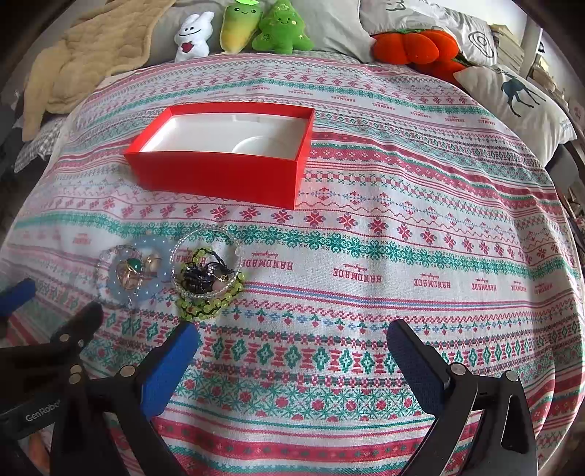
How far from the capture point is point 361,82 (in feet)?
1.003

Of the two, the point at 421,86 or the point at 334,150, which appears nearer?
the point at 334,150

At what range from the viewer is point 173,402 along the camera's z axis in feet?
0.365

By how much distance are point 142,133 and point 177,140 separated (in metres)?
0.044

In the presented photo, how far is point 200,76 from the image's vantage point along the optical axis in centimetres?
31.0

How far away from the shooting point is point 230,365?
0.131m

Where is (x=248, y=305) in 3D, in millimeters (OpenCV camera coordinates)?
(-32, 35, 156)

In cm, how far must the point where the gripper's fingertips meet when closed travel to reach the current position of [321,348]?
3.1

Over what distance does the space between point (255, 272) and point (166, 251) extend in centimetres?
8.3

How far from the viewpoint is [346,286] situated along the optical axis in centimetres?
16.6

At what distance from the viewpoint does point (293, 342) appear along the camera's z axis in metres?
0.143

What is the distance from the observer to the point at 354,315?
0.514ft

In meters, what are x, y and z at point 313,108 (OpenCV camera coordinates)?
(0.020, -0.147, 0.187)

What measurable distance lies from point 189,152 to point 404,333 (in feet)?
0.621

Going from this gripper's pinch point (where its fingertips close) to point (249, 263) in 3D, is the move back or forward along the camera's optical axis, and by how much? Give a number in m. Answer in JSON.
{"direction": "forward", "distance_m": 0.041}

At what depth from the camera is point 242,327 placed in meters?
0.149

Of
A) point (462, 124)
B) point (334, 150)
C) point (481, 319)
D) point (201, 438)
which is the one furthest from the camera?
point (462, 124)

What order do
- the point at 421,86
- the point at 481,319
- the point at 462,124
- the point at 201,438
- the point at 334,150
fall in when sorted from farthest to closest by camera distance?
the point at 421,86
the point at 462,124
the point at 334,150
the point at 481,319
the point at 201,438

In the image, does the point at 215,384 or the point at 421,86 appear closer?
the point at 215,384

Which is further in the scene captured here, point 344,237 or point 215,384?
point 344,237

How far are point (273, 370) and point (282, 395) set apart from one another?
0.017m

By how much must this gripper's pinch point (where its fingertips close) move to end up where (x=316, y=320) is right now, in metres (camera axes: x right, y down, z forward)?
(0.015, 0.007, 0.023)

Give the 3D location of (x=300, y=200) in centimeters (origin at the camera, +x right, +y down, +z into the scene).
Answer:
(0.7, -5.3, 20.6)

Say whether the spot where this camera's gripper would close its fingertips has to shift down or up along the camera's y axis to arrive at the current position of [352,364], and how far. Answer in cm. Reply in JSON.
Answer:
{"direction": "down", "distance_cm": 3.5}

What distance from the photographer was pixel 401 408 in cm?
11.5

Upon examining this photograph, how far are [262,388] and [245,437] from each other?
0.035 meters

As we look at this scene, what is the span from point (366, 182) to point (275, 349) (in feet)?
0.578
